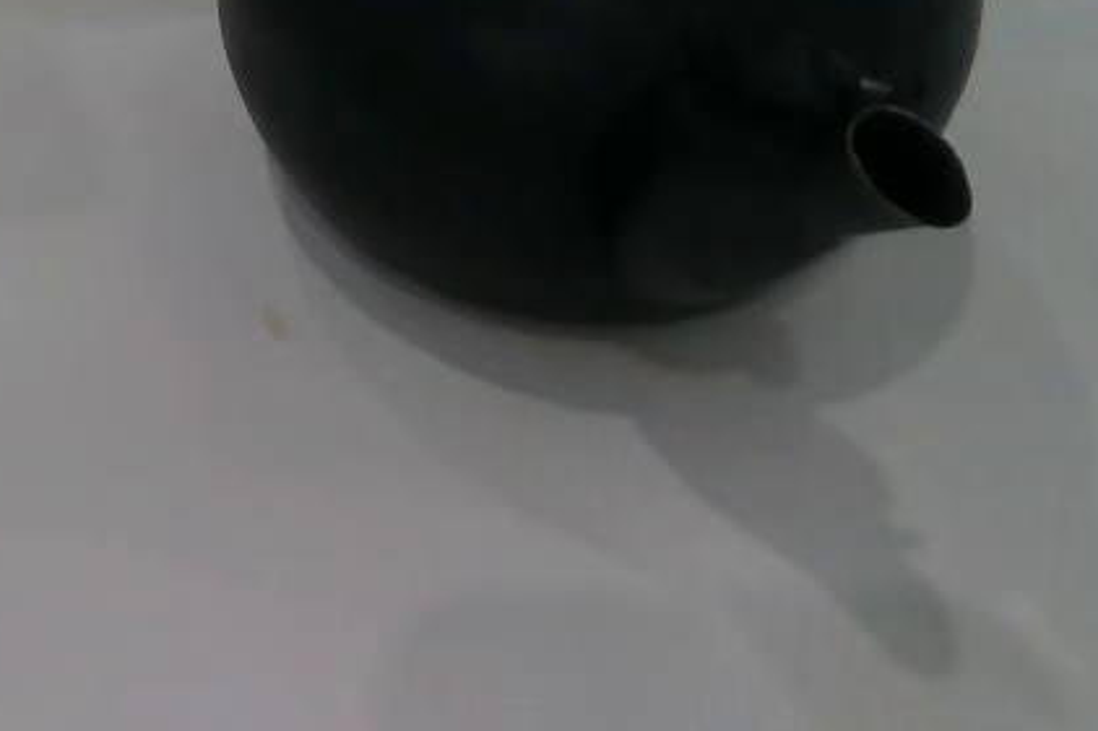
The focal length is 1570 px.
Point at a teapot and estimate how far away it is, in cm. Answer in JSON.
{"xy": [604, 37], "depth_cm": 22.5}
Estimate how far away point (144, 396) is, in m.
0.260
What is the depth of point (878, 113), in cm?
18.9
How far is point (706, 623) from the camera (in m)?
0.243
